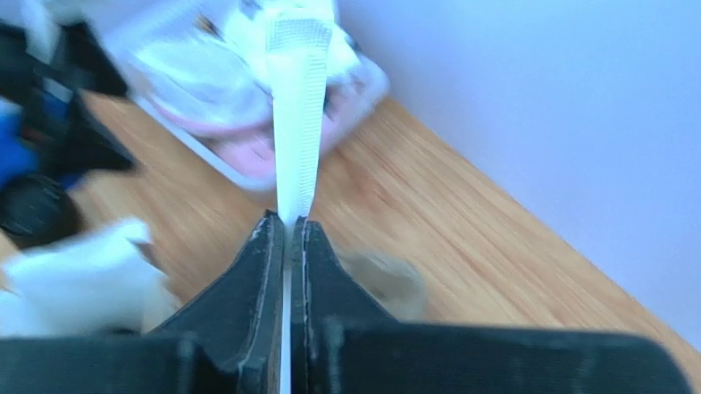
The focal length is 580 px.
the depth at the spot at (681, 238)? 63.5 centimetres from the camera.
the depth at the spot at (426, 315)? 70.4 centimetres from the camera.
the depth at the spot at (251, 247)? 11.9 centimetres from the camera.
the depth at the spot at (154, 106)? 72.3 centimetres from the camera.
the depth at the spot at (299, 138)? 13.6 centimetres from the camera.
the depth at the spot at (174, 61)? 72.3 centimetres from the camera.
